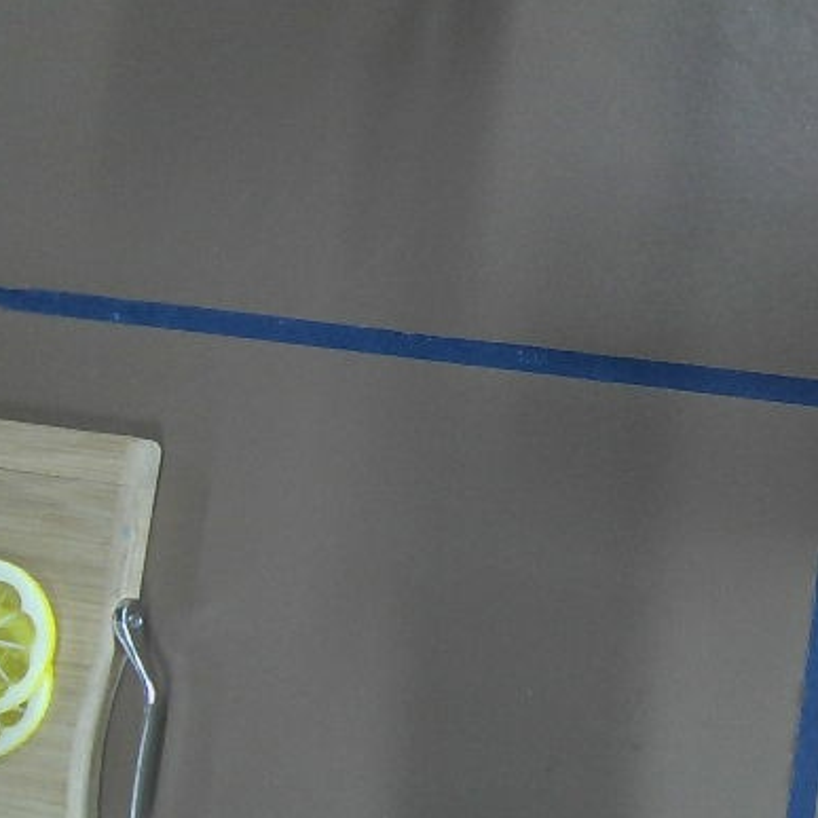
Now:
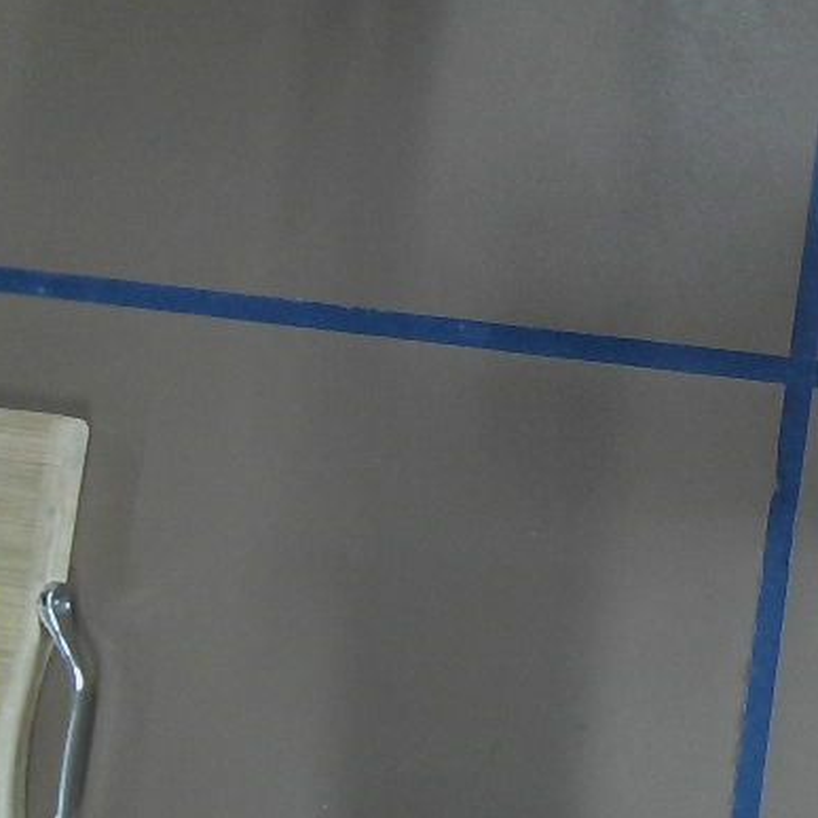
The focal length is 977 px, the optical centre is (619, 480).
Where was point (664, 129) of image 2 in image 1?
[719, 159]
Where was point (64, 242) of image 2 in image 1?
[139, 270]
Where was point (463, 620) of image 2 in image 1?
[520, 639]
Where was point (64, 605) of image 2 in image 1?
[137, 621]
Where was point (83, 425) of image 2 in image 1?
[156, 447]
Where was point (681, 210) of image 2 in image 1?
[736, 238]
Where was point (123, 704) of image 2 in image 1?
[192, 717]
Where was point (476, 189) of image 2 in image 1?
[535, 218]
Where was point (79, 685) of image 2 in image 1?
[151, 699]
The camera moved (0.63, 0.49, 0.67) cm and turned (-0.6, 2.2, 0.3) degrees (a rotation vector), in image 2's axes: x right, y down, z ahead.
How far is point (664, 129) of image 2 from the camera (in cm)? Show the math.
Match in image 1: (719, 159)
Lens distortion: small
Corrected for the turn = (719, 159) rotated by (0.6, -2.2, -0.3) degrees = (680, 148)
Parallax in y = 148 − 129 = 19 px
Pixels from centre = 148 − 480 = -332 px
Depth = (focal length × move down − pixels from centre × move ahead) ÷ parallax = (977 × 0.49 − (-332) × 0.67) ÷ 19 = (478.73 − (-222.44)) ÷ 19 = 701.17 ÷ 19 = 36.9 cm
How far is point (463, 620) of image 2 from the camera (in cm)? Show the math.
Match in image 1: (520, 639)
Lens distortion: small
Corrected for the turn = (520, 639) rotated by (0.6, -2.2, -0.3) degrees = (483, 630)
Parallax in x = 483 − 463 = 20 px
Pixels from centre = 483 − 619 = -136 px
Depth = (focal length × move right − pixels from centre × move ahead) ÷ parallax = (977 × 0.63 − (-136) × 0.67) ÷ 20 = (615.51 − (-91.12)) ÷ 20 = 706.63 ÷ 20 = 35.3 cm
